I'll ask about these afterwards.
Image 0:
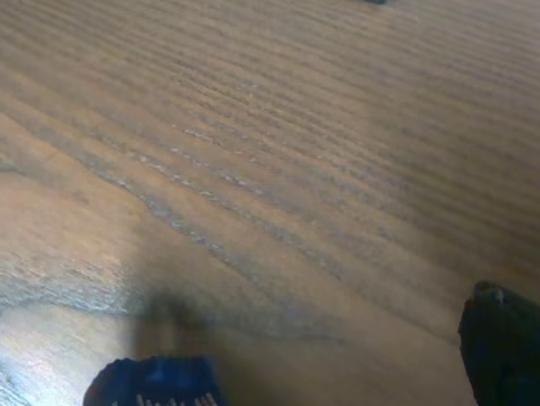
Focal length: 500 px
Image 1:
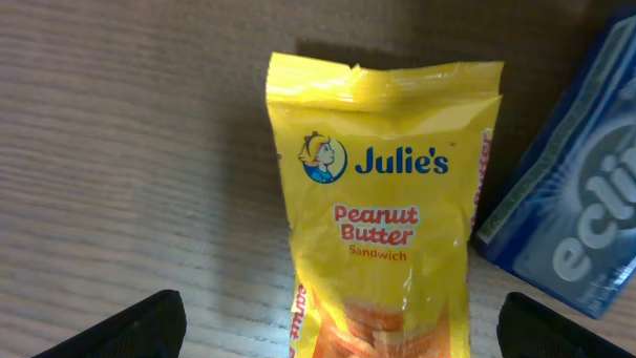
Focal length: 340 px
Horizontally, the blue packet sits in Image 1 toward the right.
